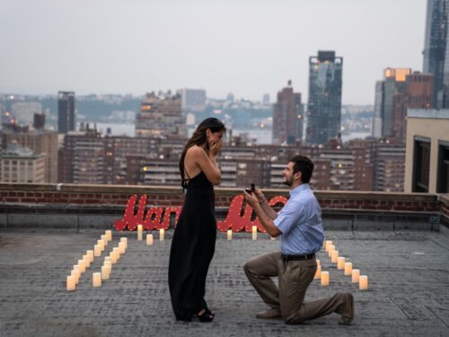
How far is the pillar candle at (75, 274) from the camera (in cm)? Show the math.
Opposite edges: (74, 265), (77, 283)
Physical size ≈ 23.5 cm
Apparent size = √((77 - 74)² + (283 - 265)²) = 18 px
Focal length ≈ 770 px
Depth = focal length × physical size / apparent size = 770 × 23.5 / 18 = 1005.3 cm
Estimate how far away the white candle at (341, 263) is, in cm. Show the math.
Opposite edges: (341, 256), (340, 270)
Physical size ≈ 18.8 cm
Apparent size = √((341 - 340)² + (270 - 256)²) = 14 px
Depth = focal length × physical size / apparent size = 770 × 18.8 / 14 = 1034.0 cm
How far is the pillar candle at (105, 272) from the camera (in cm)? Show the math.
Opposite edges: (104, 265), (106, 279)
Physical size ≈ 18.0 cm
Apparent size = √((106 - 104)² + (279 - 265)²) = 14 px
Depth = focal length × physical size / apparent size = 770 × 18.0 / 14 = 990.0 cm
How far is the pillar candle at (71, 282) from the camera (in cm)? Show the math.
Opposite edges: (71, 275), (71, 290)
Physical size ≈ 18.3 cm
Apparent size = 290 - 275 = 15 px
Depth = focal length × physical size / apparent size = 770 × 18.3 / 15 = 939.4 cm
